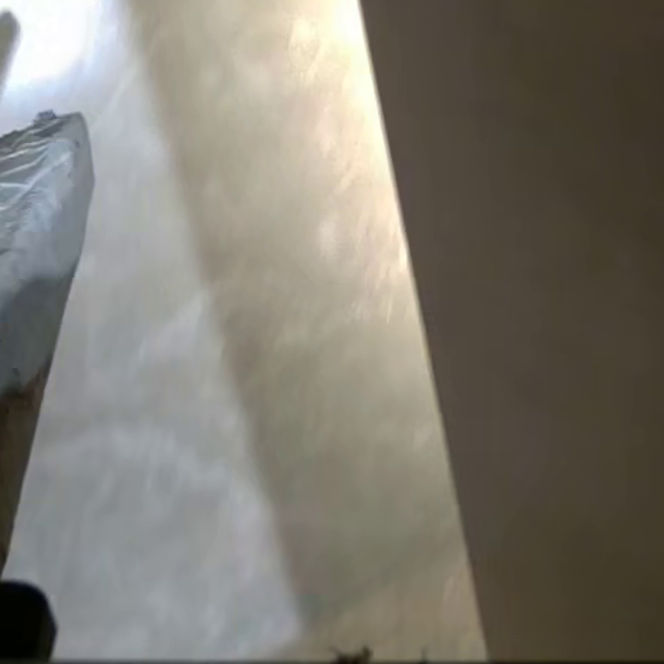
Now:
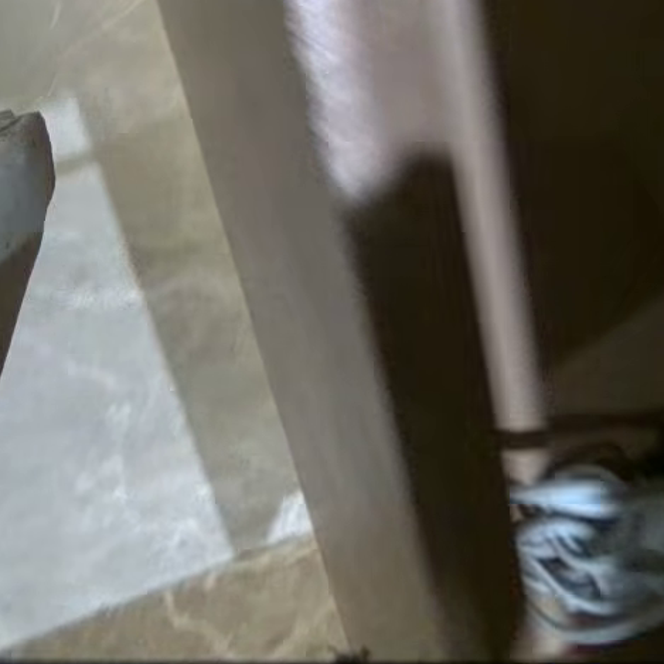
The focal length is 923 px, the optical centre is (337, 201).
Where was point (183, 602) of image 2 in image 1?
out of view
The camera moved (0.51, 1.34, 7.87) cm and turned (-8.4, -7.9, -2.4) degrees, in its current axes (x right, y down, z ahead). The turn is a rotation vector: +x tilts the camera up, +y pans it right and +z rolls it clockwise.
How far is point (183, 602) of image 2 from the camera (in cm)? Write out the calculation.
Same point in image 1: out of view, so can't triangulate
Depth by eye: about 65.3 cm
